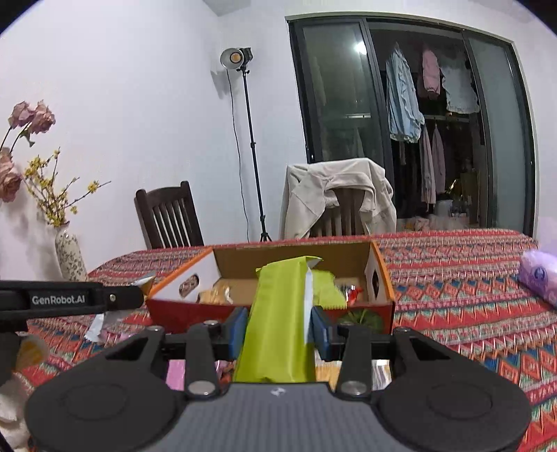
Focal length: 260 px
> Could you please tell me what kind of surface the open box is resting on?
A table with a patterned cloth
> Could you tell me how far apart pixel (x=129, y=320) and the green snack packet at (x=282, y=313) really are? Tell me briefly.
Approximately 39.8 centimeters.
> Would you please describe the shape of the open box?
Rectangular
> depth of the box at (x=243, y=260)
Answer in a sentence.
It's about 51.8 centimeters away.
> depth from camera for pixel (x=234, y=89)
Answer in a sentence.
It's about 166.3 centimeters away.
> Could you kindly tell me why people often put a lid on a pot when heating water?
A lid traps heat, so the water boils faster.
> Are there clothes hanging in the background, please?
Yes, there are clothes hanging in the background.
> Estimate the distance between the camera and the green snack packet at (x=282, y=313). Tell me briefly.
12.6 centimeters from the camera.
